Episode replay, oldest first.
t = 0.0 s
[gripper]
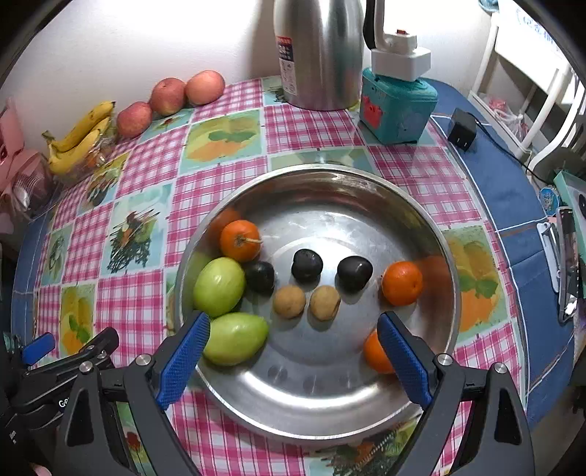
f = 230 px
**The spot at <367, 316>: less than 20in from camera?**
yes

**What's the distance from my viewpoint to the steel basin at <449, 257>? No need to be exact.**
Its depth is about 6in.

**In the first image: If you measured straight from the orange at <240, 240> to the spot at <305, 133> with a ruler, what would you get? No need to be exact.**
They're about 7in apart.

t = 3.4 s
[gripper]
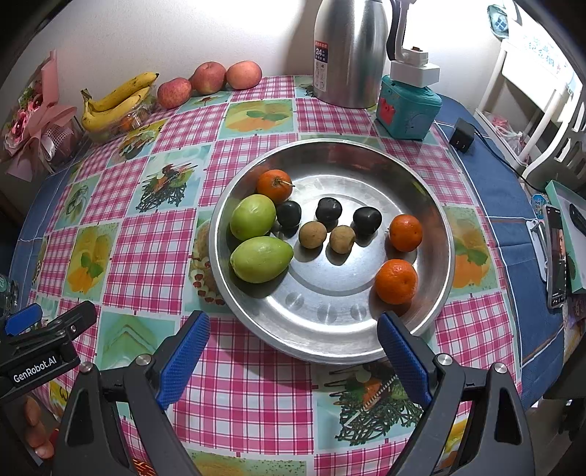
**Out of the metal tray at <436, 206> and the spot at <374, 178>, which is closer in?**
The metal tray at <436, 206> is closest.

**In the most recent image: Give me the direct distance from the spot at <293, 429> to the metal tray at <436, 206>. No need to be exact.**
The distance is about 10in.

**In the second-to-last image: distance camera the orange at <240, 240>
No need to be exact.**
About 7in from the camera.

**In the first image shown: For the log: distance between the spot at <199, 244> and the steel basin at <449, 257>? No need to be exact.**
~8in

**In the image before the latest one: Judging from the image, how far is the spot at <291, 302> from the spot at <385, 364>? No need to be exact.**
About 3in, straight-line.

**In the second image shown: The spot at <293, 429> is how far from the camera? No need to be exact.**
Depth: 6in.

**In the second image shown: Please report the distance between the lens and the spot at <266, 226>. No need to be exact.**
Roughly 8in.

